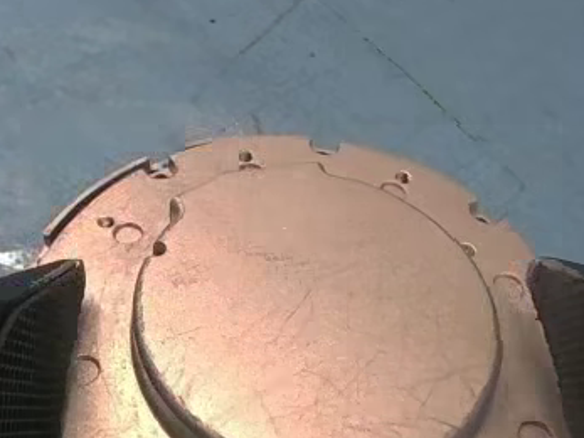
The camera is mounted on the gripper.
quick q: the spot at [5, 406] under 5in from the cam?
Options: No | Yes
Yes
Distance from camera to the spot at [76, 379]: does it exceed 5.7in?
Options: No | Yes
No
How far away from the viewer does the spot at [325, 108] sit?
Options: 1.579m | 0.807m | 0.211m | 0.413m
0.211m
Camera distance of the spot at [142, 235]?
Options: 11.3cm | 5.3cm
11.3cm
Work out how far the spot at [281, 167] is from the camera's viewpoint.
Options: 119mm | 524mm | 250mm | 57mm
119mm
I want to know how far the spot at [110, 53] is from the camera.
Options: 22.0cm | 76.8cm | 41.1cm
22.0cm
